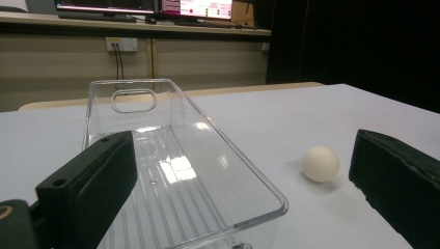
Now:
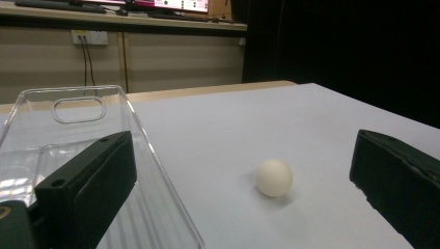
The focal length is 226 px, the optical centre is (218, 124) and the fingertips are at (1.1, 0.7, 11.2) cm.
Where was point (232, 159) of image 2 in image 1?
[275, 149]
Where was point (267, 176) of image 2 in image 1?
[314, 162]
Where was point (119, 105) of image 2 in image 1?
[169, 97]
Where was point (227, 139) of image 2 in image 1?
[267, 132]
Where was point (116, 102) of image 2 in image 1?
[166, 94]
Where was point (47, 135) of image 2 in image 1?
[106, 124]
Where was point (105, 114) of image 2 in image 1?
[155, 105]
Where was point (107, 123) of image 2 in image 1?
[157, 115]
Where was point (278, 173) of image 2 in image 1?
[326, 159]
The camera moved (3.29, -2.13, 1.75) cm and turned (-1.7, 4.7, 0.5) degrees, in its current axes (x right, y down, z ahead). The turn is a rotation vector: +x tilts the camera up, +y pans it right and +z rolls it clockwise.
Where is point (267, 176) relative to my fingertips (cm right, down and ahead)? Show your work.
Match in image 1: (314, 162)
Lens distortion: small
With the camera's turn undone = (314, 162) rotated by (1.7, -4.7, -0.5) degrees = (293, 153)
Shift in x = 293 − 267 = 26 px
Pixels from centre = 293 − 218 = 75 px
Depth = (focal length × move right − pixels from centre × move ahead) ÷ shift = (226 × 3.29 − 75 × 1.75) ÷ 26 = (743.54 − 131.25) ÷ 26 = 612.29 ÷ 26 = 23.5 cm
Right of the camera = (x − centre x) × depth ÷ focal length = (267 − 218) × 23.5 ÷ 226 = 5.1 cm
Down from the camera = (y − centre y) × depth ÷ focal length = (176 − 124) × 23.5 ÷ 226 = 5.4 cm
From the fingertips = (right, down, depth) − fingertips = (5.1, 5.4, 23.5) − (1.1, 0.7, 11.2) = (4.0, 4.7, 12.3) cm
Would closing now pinch that exact spot? no
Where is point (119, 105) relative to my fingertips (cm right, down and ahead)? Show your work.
Match in image 1: (169, 97)
Lens distortion: small
With the camera's turn undone = (169, 97) rotated by (1.7, -4.7, -0.5) degrees = (149, 90)
Shift in x = 149 − 119 = 30 px
Pixels from centre = 149 − 218 = -69 px
Depth = (focal length × move right − pixels from centre × move ahead) ÷ shift = (226 × 3.29 − (-69) × 1.75) ÷ 30 = (743.54 − (-120.75)) ÷ 30 = 864.29 ÷ 30 = 28.8 cm
Right of the camera = (x − centre x) × depth ÷ focal length = (119 − 218) × 28.8 ÷ 226 = -12.6 cm
Down from the camera = (y − centre y) × depth ÷ focal length = (105 − 124) × 28.8 ÷ 226 = -2.4 cm
From the fingertips = (right, down, depth) − fingertips = (-12.6, -2.4, 28.8) − (1.1, 0.7, 11.2) = (-13.7, -3.1, 17.6) cm
Would closing now pinch that exact spot? no
